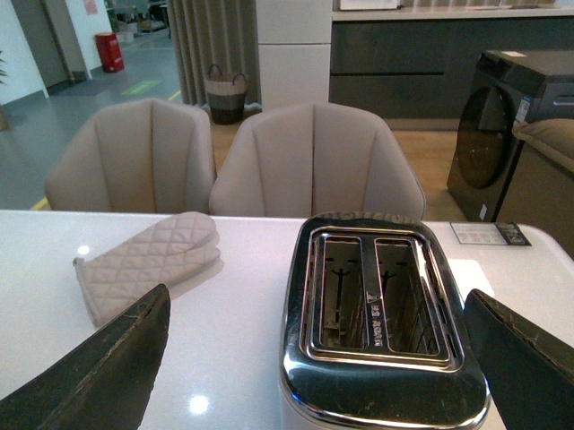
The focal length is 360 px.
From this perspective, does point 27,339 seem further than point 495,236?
No

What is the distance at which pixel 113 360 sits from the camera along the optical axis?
0.07 m

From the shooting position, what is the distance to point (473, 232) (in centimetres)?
72.2

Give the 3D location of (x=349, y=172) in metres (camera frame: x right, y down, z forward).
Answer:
(0.158, -0.118, 0.905)

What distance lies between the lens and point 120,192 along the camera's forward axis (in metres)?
0.99

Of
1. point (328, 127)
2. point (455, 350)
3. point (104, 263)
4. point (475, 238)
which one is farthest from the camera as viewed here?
point (328, 127)

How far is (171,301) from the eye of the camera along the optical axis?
0.57 m

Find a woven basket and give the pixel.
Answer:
(225, 92)

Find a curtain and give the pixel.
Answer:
(212, 35)

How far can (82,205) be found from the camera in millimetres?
949

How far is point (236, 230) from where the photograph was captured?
739 mm

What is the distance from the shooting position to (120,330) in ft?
0.26

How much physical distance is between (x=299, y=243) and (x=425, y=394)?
0.622 feet

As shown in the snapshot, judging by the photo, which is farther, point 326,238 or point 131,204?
point 131,204

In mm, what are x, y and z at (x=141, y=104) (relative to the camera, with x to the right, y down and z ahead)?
(-381, -301, 930)

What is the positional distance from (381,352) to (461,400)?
59mm

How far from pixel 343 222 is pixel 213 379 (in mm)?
262

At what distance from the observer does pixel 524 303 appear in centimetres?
56.7

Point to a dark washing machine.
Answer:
(501,135)

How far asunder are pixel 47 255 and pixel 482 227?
0.86 m
